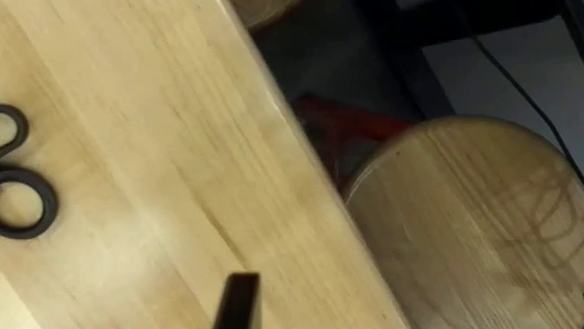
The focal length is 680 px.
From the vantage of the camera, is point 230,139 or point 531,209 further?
point 531,209

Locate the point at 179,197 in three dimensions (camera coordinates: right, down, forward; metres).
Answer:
(-0.061, 0.018, 0.371)

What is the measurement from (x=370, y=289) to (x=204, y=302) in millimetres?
96

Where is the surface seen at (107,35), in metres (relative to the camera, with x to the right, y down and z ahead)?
(-0.094, -0.065, 0.360)

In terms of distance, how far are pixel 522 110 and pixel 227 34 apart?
1177mm

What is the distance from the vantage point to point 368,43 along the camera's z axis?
1.40 meters

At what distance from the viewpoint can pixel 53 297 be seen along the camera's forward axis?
36.6 cm

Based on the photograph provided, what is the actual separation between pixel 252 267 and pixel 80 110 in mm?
123

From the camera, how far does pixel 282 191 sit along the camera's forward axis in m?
0.38

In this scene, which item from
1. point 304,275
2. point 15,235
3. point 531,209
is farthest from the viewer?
point 531,209

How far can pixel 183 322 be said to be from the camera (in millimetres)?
376

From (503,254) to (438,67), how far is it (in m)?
0.71

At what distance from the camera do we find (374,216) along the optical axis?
2.473 ft

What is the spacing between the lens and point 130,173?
1.202ft

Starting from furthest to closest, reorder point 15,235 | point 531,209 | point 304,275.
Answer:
1. point 531,209
2. point 304,275
3. point 15,235

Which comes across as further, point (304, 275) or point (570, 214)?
point (570, 214)

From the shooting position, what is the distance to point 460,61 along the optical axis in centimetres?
140.4

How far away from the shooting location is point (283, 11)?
71.3 centimetres

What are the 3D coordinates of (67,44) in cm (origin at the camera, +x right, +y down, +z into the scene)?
(-11.4, -6.0, 35.7)

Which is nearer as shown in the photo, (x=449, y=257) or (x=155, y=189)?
(x=155, y=189)

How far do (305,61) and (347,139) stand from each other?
36.8 cm

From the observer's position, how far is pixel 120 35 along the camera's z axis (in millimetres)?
361

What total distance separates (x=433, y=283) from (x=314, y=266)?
0.42m
